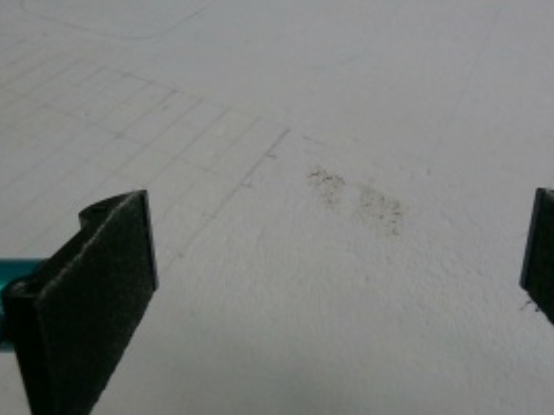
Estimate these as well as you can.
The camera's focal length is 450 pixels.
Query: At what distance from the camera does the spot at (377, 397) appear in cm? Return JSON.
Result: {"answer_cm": 14.7}
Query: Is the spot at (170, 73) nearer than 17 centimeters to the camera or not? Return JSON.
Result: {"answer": false}
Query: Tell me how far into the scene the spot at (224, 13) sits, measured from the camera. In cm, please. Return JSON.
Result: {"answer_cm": 34.0}
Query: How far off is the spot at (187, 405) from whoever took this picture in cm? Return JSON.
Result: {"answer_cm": 14.7}
